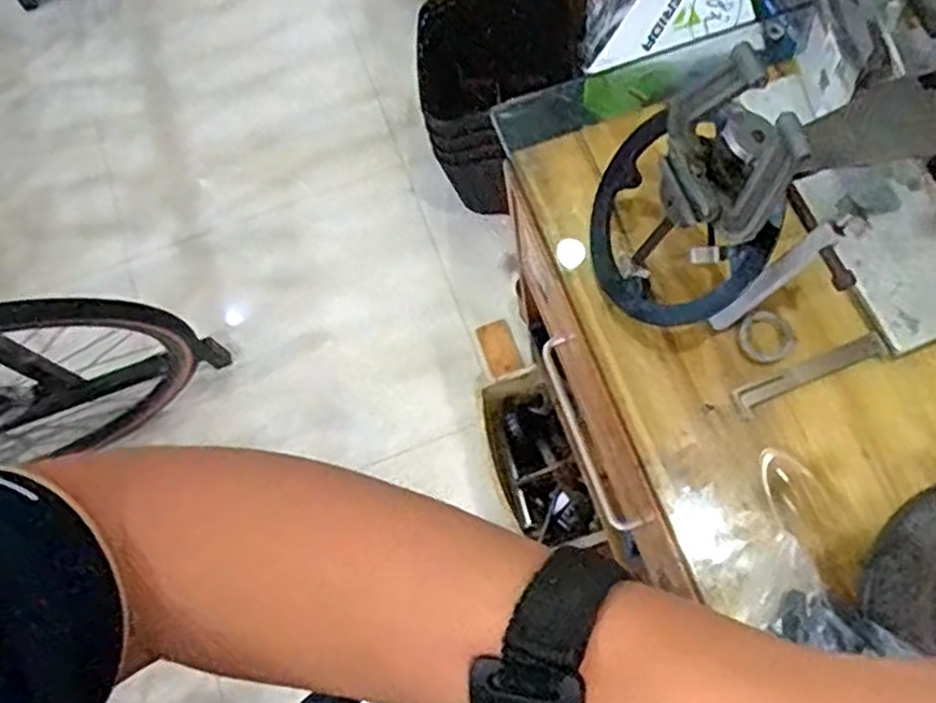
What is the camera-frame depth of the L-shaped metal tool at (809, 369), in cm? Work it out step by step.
Edge pixels: (735, 406), (883, 342)
Real size parallel to the image plane: about 13.2 cm
Apparent size = sqrt((883 - 735)^2 + (406 - 342)^2) = 161 px
Focal length: about 770 px
Distance from the camera = focal length * real size / apparent size = 770 * 13.2 / 161 = 63.1 cm
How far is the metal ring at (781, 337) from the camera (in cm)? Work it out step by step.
Edge pixels: (736, 338), (795, 338)
Real size parallel to the image plane: about 5.0 cm
Apparent size = 795 - 736 = 59 px
Distance from the camera = focal length * real size / apparent size = 770 * 5.0 / 59 = 65.3 cm
